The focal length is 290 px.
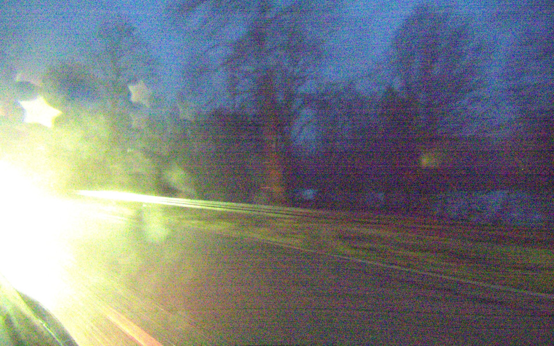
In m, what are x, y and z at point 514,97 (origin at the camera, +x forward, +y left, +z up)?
(27.30, -22.96, 6.84)

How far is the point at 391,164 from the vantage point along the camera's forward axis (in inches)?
1656

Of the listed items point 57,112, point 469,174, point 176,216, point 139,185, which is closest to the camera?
point 176,216

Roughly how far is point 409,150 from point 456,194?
7.83m

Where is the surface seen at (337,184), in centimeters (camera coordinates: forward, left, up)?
(4212, -941, -185)

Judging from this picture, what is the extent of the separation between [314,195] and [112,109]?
114 feet

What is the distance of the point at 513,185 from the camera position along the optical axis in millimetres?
25427

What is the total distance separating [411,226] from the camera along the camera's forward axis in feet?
121

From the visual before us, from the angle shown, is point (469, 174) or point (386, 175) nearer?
point (469, 174)

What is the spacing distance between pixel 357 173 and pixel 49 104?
54.4 metres

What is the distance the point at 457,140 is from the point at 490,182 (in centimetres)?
1066

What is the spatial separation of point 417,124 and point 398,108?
5642mm

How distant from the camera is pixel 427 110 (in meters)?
37.7

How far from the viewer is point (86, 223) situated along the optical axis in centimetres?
961

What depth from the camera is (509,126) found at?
115 feet

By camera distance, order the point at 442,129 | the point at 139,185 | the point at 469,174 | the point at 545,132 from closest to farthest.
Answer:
the point at 545,132, the point at 442,129, the point at 469,174, the point at 139,185

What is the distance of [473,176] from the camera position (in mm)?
29845

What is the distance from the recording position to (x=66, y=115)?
54.1m

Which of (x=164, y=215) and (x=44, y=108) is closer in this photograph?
(x=164, y=215)

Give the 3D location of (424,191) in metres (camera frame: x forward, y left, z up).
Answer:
(31.97, -16.85, -2.05)

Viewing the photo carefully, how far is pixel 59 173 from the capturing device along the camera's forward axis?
53625mm

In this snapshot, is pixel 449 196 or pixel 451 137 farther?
pixel 449 196

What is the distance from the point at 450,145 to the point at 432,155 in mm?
3228
